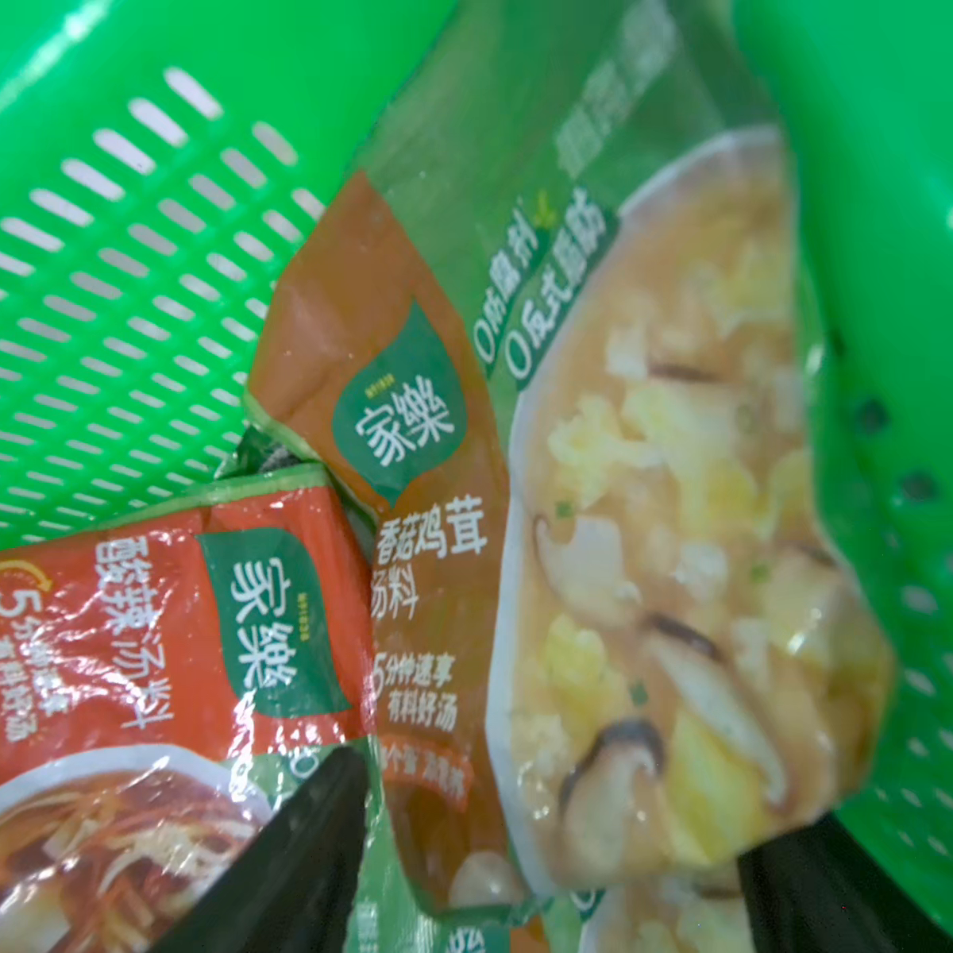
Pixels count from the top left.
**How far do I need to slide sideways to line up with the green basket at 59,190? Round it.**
8 centimetres left

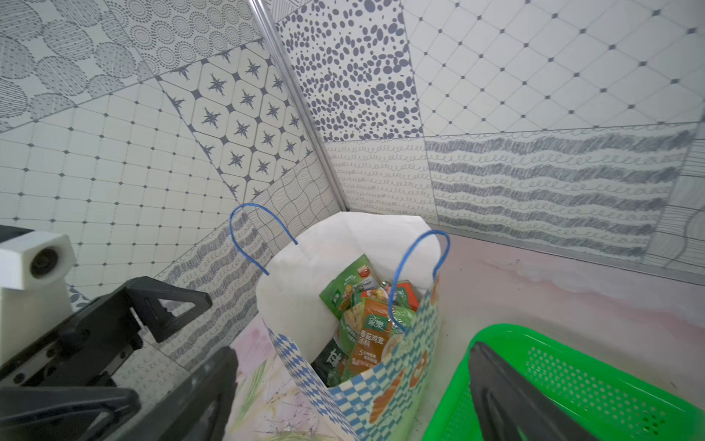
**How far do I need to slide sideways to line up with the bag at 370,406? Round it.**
2 centimetres right

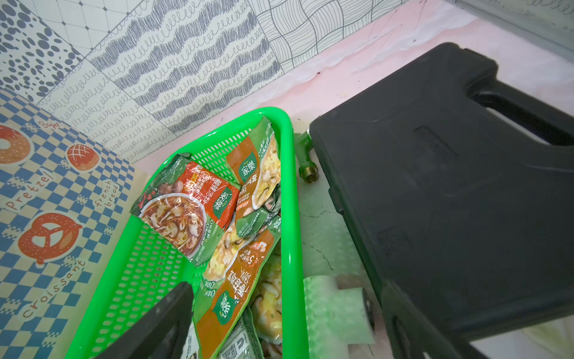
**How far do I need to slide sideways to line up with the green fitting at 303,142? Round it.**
3 centimetres right

